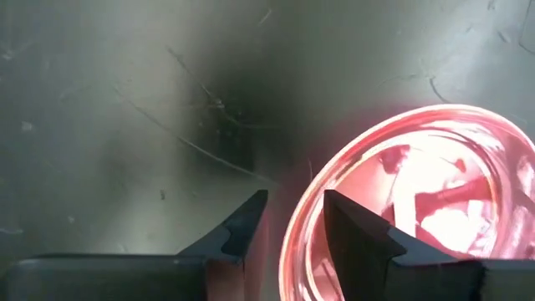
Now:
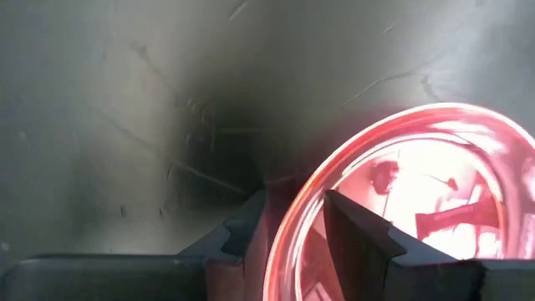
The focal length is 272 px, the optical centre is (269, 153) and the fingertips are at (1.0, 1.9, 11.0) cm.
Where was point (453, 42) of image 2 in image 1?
[460, 44]
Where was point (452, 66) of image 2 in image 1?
[459, 68]
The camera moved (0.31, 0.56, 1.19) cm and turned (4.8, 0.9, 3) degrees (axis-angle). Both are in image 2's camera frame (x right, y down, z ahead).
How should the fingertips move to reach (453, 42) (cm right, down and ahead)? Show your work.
Match in image 1: (460, 44)
Lens distortion: small
With the camera's turn undone = (460, 44) rotated by (-4.8, -0.9, -3) degrees = (443, 61)
Disparity in y = 61 − 42 = 19 px
Pixels from centre = 61 − 153 = -92 px
Depth = (focal length × move down − pixels from centre × move ahead) ÷ disparity = (272 × 0.56 − (-92) × 1.19) ÷ 19 = (152.32 − (-109.48)) ÷ 19 = 261.8 ÷ 19 = 13.8 cm
Right of the camera ≈ 9.5 cm
Down from the camera ≈ -5.7 cm
Offset = (right, down, depth) − fingertips = (9.5, -5.7, 13.8) − (1.0, 1.9, 11.0) = (8.5, -7.6, 2.8) cm
Is that point where the fingertips would close? no
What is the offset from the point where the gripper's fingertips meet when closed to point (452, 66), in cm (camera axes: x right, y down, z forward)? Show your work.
Match in image 1: (459, 68)
Lens distortion: small
With the camera's turn undone = (459, 68) rotated by (-4.8, -0.9, -3) degrees = (444, 84)
Disparity in y = 84 − 66 = 18 px
Pixels from centre = 84 − 153 = -69 px
Depth = (focal length × move down − pixels from centre × move ahead) ÷ disparity = (272 × 0.56 − (-69) × 1.19) ÷ 18 = (152.32 − (-82.11)) ÷ 18 = 234.43 ÷ 18 = 13.0 cm
Right of the camera ≈ 8.9 cm
Down from the camera ≈ -4.2 cm
Offset = (right, down, depth) − fingertips = (8.9, -4.2, 13.0) − (1.0, 1.9, 11.0) = (7.9, -6.1, 2.0) cm
Is that point where the fingertips would close? no
